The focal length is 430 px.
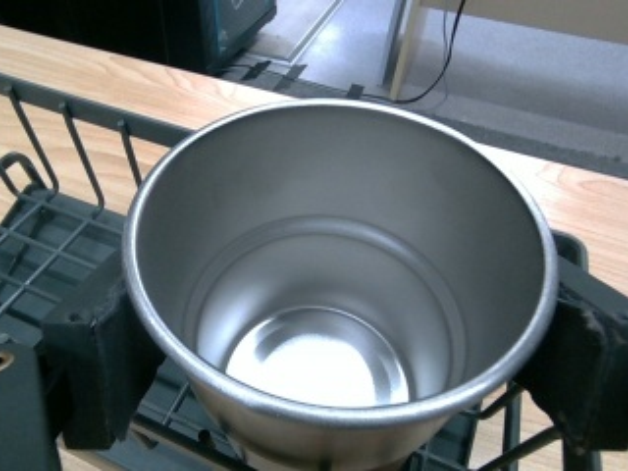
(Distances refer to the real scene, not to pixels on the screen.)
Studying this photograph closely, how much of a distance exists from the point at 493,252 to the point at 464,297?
0.014m

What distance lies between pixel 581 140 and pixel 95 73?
5.188ft

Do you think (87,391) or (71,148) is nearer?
(87,391)

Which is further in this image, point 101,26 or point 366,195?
point 101,26

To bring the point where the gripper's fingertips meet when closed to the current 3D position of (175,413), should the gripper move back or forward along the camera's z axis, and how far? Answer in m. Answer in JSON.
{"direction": "forward", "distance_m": 0.045}

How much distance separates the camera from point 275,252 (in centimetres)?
11.3

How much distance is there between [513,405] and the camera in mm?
123

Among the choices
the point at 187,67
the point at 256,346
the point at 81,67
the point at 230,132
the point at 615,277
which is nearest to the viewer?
the point at 230,132

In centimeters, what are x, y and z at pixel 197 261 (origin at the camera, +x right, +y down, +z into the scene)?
(-2.6, 0.6, 9.3)

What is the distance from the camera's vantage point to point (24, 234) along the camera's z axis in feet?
0.633

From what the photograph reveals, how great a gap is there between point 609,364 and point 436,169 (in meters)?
0.045

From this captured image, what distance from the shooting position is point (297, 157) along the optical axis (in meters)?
0.096

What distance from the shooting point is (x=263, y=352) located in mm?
120

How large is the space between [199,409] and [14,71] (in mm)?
359

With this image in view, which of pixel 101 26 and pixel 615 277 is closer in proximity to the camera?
pixel 615 277

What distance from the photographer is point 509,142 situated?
1458mm

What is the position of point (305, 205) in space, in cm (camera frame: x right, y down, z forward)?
(-0.2, -0.8, 10.6)

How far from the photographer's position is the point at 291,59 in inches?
67.96

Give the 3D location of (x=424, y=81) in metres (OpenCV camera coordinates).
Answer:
(0.427, -0.596, 1.671)

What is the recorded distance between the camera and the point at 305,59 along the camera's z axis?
68.23 inches

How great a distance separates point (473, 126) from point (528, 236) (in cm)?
156.3

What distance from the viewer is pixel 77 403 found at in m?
0.066

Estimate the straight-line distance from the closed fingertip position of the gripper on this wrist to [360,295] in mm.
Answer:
19

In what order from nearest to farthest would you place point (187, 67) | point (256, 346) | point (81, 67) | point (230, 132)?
point (230, 132), point (256, 346), point (81, 67), point (187, 67)

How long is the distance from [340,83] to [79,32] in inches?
35.21

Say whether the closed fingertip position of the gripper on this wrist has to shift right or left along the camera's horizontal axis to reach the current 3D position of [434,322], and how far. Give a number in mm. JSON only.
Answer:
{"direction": "right", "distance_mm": 26}

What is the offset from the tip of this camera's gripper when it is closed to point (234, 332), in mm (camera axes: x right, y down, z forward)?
(-25, 20, 4)
